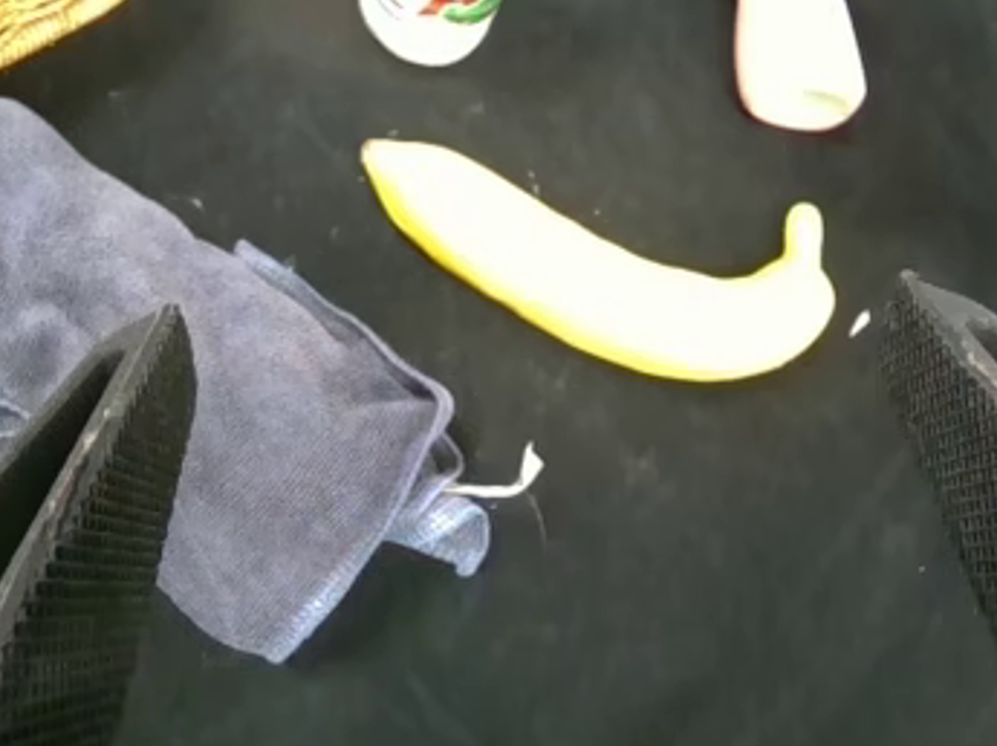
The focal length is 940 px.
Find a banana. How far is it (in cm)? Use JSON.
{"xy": [674, 325], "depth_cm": 31.3}
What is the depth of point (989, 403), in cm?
9.6
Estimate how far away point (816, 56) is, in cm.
38.6
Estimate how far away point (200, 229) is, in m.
0.306
